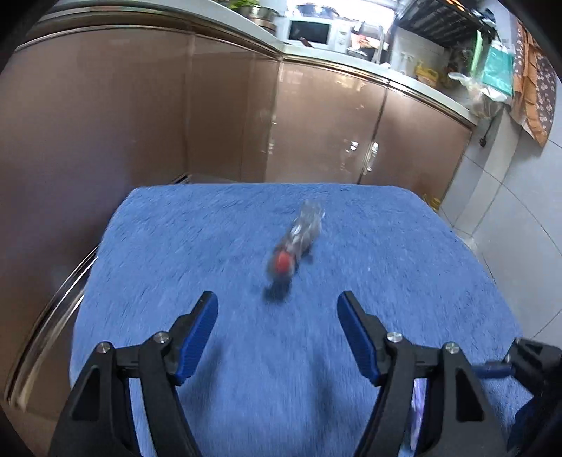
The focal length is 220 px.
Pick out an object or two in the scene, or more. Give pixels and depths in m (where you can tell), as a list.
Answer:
- grey tiled wall [509, 210]
- blue towel-covered table [403, 264]: 0.244 m
- white counter [403, 79]: 0.567 m
- microwave [309, 31]

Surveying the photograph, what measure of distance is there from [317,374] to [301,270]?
105 millimetres

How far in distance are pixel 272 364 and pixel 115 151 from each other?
0.316 metres

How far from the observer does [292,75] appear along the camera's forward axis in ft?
2.282

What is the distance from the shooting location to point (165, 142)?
12.45 inches

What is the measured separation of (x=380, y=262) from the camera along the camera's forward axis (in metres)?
0.241

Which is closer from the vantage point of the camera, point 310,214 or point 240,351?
point 240,351

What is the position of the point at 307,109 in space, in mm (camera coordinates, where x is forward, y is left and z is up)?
(778, -124, 525)

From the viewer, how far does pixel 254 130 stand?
69.7 cm

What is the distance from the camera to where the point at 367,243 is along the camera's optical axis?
0.863 ft

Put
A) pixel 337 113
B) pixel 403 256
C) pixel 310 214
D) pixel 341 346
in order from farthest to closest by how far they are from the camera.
pixel 337 113, pixel 403 256, pixel 310 214, pixel 341 346

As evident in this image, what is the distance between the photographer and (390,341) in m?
0.070

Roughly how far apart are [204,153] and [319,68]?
2.005 feet

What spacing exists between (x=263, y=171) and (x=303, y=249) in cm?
83.3

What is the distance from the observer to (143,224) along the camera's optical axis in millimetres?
230

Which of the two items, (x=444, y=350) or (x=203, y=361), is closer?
(x=444, y=350)

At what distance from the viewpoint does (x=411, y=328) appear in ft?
0.574

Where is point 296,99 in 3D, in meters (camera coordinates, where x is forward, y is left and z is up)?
(0.762, -0.077, 0.567)
